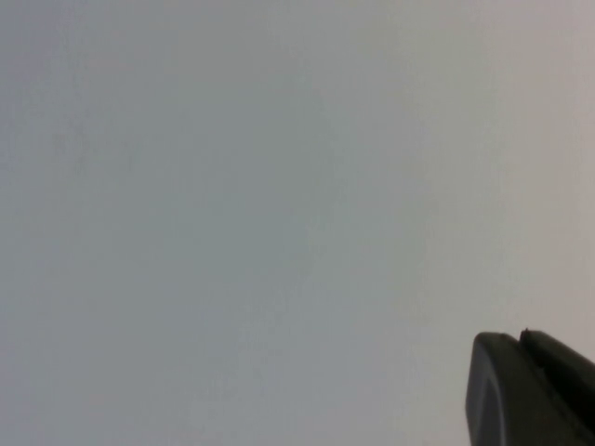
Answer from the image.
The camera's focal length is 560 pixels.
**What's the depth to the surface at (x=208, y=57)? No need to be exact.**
I'd estimate 13in.

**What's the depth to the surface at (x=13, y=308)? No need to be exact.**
I'd estimate 14in.

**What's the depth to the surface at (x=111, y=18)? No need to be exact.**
I'd estimate 13in.

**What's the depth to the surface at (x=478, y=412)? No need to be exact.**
I'd estimate 4in.

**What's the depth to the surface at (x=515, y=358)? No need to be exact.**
I'd estimate 4in.

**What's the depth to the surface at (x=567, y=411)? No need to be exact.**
I'd estimate 3in.

